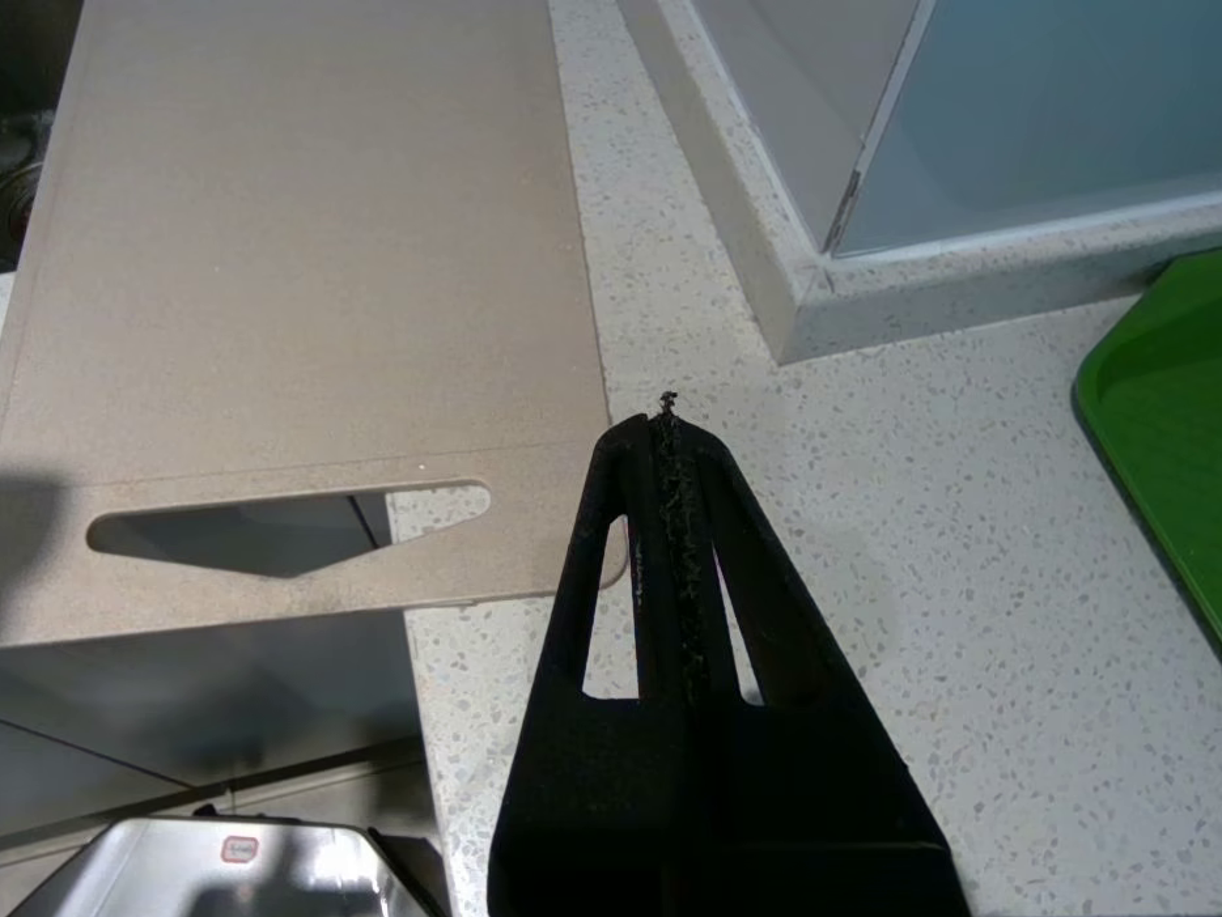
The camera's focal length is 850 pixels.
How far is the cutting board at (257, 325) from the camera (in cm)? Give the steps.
Physical span: about 25.0 cm
Edges: (4, 325), (593, 325)
Span in pixels = 593 - 4 = 589 px
Distance = focal length * physical span / span in pixels = 850 * 25.0 / 589 = 36.1 cm
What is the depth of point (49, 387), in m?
0.342
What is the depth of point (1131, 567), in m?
0.321
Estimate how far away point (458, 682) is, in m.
0.294
